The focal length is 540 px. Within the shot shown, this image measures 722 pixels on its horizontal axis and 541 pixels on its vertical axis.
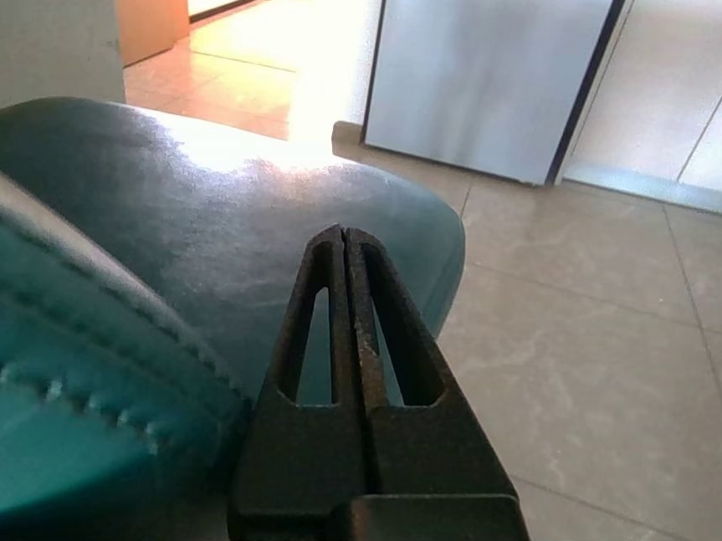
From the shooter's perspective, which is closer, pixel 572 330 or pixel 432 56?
pixel 572 330

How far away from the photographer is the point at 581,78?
5.253 feet

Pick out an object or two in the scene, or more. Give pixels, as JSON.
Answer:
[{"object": "seat", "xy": [180, 196]}]

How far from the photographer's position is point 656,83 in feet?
5.375

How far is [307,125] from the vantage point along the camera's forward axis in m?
1.999

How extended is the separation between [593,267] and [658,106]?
0.561 m

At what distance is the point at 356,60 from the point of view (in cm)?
180.1

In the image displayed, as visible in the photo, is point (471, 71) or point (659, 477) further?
point (471, 71)

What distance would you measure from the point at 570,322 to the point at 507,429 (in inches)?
15.42

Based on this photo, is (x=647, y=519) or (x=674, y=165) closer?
(x=647, y=519)

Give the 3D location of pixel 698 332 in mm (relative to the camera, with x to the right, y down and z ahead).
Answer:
(785, 144, 1348)

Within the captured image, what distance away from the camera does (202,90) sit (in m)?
2.152

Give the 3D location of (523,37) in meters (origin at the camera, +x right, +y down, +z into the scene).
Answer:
(0.460, -0.670, 1.584)

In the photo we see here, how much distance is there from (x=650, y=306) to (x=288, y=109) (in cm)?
141.7

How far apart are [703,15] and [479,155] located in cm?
67.0

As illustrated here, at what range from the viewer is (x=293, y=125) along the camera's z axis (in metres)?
1.989

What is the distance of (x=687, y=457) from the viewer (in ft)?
3.430

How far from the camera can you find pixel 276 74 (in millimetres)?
2416
